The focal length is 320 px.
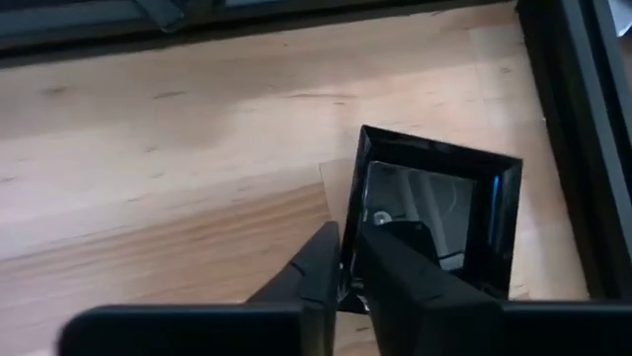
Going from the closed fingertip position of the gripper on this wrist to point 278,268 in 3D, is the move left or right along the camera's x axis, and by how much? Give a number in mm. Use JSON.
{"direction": "left", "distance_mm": 26}

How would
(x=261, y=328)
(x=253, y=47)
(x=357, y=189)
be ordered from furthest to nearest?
(x=253, y=47) → (x=357, y=189) → (x=261, y=328)

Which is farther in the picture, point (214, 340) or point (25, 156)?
point (25, 156)

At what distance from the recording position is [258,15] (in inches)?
4.49

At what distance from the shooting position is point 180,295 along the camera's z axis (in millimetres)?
113

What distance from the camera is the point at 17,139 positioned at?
111 mm

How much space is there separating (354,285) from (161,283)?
68 mm

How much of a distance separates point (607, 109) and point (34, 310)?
220 millimetres

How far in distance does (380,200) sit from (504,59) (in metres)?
0.088

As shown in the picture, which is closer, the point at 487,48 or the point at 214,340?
the point at 214,340

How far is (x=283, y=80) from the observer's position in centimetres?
12.5

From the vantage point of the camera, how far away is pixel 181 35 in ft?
0.393

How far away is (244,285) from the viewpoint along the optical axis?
0.117 metres

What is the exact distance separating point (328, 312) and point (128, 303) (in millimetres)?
82

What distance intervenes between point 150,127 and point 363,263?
0.090 metres

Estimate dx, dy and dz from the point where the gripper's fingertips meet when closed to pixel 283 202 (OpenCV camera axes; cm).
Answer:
(-2.5, -1.0, 1.2)

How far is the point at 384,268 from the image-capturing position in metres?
0.076

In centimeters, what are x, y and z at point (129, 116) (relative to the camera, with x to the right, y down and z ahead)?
(-7.0, -2.3, 11.6)

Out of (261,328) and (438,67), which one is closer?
(261,328)

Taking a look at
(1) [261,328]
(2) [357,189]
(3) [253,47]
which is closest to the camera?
(1) [261,328]

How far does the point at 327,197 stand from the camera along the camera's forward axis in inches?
4.85

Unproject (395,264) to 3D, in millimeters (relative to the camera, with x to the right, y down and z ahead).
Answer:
(17, 20, 74)

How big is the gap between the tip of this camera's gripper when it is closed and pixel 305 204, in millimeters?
23

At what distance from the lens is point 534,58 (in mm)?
138

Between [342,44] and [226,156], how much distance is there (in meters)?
0.064

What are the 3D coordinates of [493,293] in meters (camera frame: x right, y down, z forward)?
(0.055, 0.037, 0.103)

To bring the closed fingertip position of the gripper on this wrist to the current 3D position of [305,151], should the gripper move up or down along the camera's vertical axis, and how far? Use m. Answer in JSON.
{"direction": "up", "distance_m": 0.029}
